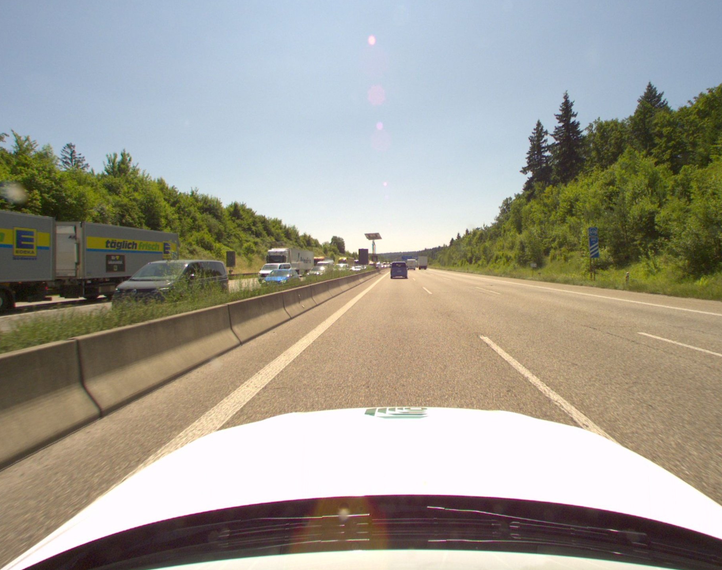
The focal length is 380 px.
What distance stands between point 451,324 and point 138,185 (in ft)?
190

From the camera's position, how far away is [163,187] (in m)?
63.1

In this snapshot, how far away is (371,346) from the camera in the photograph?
23.4 ft

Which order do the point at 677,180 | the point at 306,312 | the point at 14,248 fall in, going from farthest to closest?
1. the point at 677,180
2. the point at 14,248
3. the point at 306,312

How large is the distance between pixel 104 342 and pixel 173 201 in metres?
66.9

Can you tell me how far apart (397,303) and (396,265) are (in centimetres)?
2613

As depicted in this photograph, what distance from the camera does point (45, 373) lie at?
3829mm

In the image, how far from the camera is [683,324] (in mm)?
8622

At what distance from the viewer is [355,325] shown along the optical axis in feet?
31.8

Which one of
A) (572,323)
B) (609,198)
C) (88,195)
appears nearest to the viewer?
(572,323)

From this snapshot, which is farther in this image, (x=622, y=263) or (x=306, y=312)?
(x=622, y=263)

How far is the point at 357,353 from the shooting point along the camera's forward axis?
21.6ft

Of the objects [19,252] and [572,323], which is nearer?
[572,323]

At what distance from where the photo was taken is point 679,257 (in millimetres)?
20732

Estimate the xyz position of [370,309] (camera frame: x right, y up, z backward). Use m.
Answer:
(0.36, -0.80, -12.95)

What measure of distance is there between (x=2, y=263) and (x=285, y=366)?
15.0m

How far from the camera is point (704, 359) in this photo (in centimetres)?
543

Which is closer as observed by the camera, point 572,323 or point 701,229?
point 572,323

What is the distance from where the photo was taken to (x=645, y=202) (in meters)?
27.2

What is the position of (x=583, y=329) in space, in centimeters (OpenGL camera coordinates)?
(504, -98, -834)

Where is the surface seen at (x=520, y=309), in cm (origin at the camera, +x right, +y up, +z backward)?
(519, -77, -1207)

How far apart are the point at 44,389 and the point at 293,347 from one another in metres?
3.79

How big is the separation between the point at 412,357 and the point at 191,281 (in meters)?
5.59
